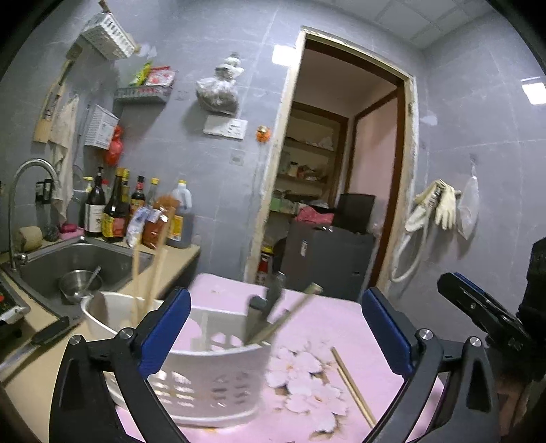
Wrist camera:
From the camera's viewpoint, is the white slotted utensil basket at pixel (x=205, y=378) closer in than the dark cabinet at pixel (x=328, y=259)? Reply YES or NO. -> YES
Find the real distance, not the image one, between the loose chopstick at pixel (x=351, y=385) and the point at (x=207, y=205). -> Straight line: 77.7 cm.
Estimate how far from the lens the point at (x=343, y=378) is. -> Approximately 26.0 cm.
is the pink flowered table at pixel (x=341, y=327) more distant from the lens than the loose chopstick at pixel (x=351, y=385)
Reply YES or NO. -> YES
